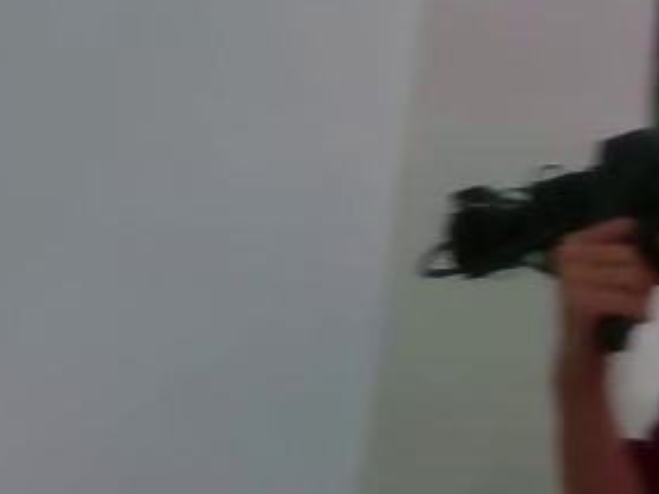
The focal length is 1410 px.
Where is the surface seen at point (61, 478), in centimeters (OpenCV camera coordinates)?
(-14.8, 12.8, 78.3)

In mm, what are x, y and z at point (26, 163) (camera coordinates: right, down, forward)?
(-180, -50, 831)

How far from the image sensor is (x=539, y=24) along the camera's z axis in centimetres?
198.1

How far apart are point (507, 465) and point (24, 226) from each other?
1.094 m

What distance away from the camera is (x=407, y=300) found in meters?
1.856

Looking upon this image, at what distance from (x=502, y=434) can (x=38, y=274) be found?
108.9 cm

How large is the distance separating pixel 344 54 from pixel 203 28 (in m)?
0.089

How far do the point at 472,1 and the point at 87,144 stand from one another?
4.061 feet

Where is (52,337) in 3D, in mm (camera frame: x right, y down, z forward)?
(-158, 52, 803)

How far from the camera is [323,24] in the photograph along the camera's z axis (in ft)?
2.842

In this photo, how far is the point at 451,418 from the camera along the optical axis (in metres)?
1.812

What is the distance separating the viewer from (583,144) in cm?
192.9

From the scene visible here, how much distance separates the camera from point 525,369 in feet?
6.007

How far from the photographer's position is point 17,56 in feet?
2.787

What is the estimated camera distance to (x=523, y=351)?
6.030 ft

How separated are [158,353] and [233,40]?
0.654 feet

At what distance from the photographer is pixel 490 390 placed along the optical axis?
1.822m

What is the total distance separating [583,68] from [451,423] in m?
0.530
